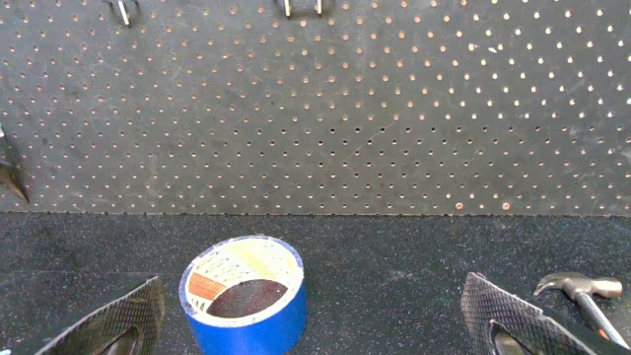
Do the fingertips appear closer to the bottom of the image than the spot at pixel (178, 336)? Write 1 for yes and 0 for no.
0
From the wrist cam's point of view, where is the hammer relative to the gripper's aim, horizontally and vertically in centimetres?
21.3 centimeters right, 12.5 centimeters down
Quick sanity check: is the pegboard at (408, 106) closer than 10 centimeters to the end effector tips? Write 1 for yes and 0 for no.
0
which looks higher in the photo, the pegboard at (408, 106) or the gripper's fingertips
the pegboard at (408, 106)
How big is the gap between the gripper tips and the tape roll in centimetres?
21.7 centimeters
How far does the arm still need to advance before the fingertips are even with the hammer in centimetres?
11.9 centimeters
